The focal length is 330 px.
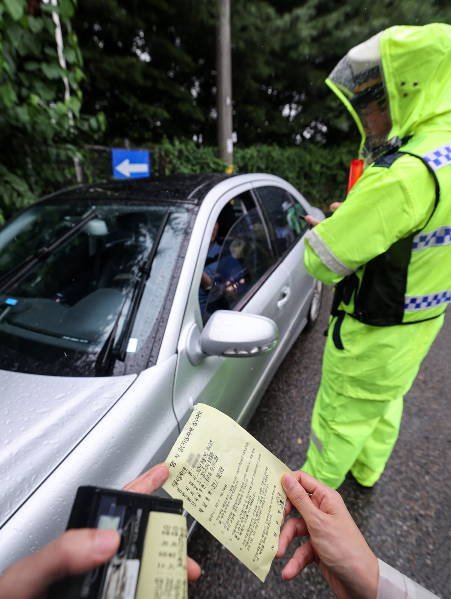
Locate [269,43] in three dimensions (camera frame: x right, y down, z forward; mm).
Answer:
(1017, -5958, 7613)

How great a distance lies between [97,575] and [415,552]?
187 centimetres

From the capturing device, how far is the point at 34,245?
175 centimetres

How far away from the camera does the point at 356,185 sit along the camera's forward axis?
4.38 feet

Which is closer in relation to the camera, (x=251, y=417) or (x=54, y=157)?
(x=251, y=417)

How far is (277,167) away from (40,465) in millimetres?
9276

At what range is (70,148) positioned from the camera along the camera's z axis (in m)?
2.57

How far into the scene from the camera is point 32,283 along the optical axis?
156 centimetres

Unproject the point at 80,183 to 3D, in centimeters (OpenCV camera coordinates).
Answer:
(-216, -174, 490)

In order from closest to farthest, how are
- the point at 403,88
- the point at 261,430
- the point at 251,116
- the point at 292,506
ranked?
the point at 292,506, the point at 403,88, the point at 261,430, the point at 251,116

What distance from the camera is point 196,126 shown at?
9.44 meters

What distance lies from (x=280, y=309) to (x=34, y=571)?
1.82 m

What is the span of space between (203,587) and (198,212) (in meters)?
1.74

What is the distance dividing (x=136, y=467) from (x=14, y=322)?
83cm

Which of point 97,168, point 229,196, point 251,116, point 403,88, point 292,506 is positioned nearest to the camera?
point 292,506

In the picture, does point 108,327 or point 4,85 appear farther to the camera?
point 4,85

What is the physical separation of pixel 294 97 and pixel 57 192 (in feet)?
34.7

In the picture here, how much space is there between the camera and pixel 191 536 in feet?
4.89

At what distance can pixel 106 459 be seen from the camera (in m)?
0.93

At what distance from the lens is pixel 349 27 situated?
7773mm

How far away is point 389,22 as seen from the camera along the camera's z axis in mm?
7203

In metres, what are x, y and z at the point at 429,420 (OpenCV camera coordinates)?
(1.52, 0.90, 2.45)

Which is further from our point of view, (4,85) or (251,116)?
(251,116)
